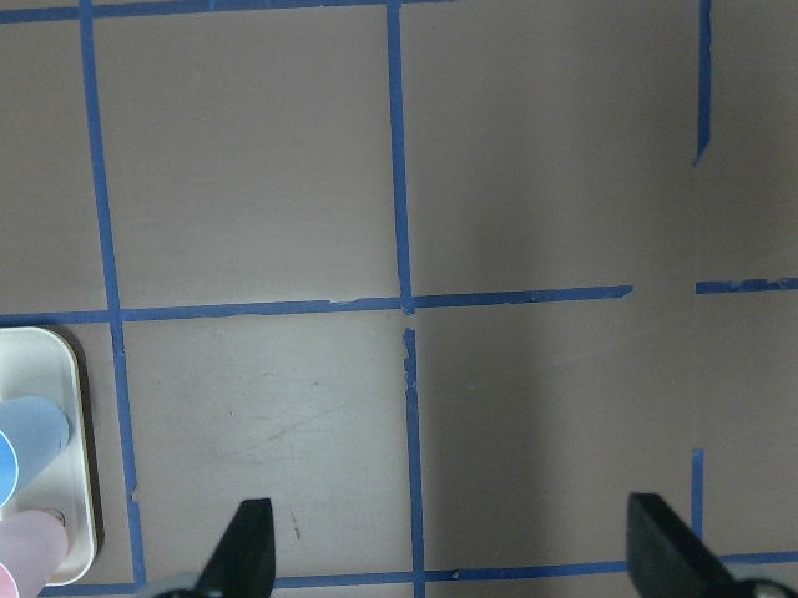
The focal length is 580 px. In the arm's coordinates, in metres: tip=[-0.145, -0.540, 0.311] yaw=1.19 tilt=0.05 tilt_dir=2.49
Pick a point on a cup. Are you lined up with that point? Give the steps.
Cup: pixel (34, 429)
Spot straight below the gripper: (415, 346)
Error right in the image ≈ -0.287 m
Error up in the image ≈ -0.049 m
Image right, in the arm's axes = (cos(yaw), sin(yaw)) = (cos(1.19), sin(1.19)) = (0.372, 0.928)
Image up, in the arm's axes = (-sin(yaw), cos(yaw)) = (-0.928, 0.372)
Move = error right · image right + error up · image up = -0.287 · (0.372, 0.928) + (-0.049) · (-0.928, 0.372) = (-0.061, -0.285) m
Goal = tip + move = (-0.145, -0.540) + (-0.061, -0.285) = (-0.206, -0.825) m
Distance to move = √((-0.061)² + (-0.285)²) = 0.291 m
Lined up (within 0.02 m)? 0.291 ≥ 0.02, so no
